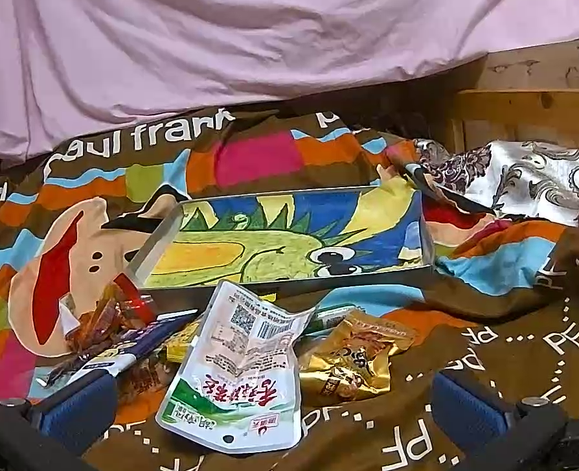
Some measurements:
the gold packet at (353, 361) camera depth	326 mm
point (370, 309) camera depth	435 mm
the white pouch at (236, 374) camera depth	339 mm
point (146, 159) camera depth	804 mm
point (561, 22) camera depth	717 mm
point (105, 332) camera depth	479 mm
